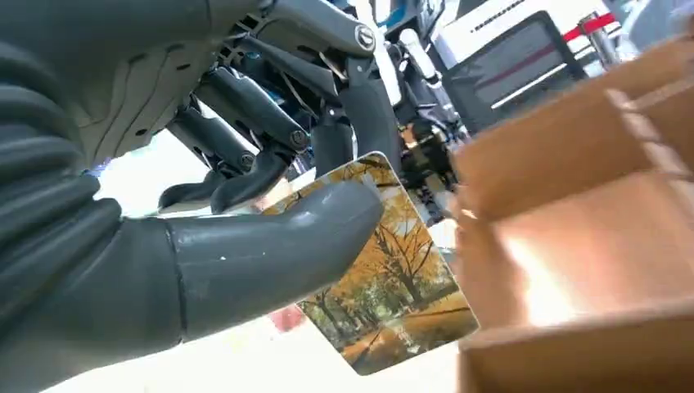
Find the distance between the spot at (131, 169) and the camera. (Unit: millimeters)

804 millimeters.

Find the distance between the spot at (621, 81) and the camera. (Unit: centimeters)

21.1 centimeters.

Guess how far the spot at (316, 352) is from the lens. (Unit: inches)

15.5 inches.

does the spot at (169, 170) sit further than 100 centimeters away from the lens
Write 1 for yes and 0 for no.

0

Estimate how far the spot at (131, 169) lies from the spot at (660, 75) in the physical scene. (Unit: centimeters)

89.9 centimeters.

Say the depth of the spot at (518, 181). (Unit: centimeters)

25.7 centimeters.

